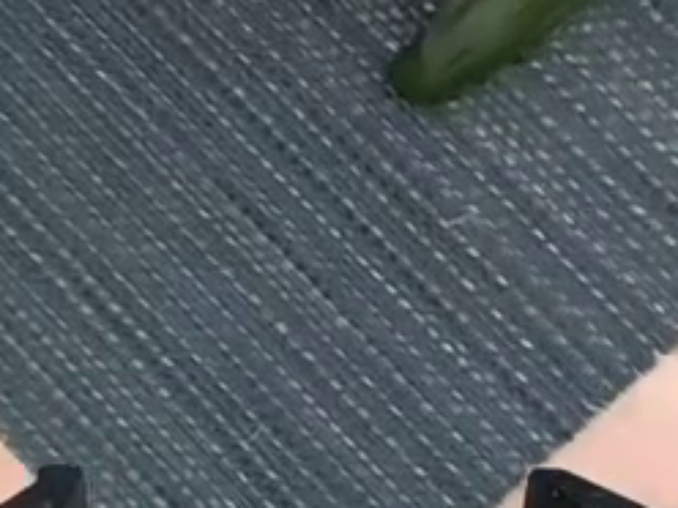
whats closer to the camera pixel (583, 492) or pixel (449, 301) Pixel (583, 492).
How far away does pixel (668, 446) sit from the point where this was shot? Approx. 0.231 metres.
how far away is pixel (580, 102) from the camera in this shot Approx. 0.236 metres.
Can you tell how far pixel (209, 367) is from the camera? Approx. 0.239 metres.
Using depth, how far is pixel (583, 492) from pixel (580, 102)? Approx. 0.155 metres.
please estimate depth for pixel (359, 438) Approx. 0.235 metres.
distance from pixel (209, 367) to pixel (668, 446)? Approx. 0.120 metres.
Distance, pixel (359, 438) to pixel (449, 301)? Approx. 0.043 metres.
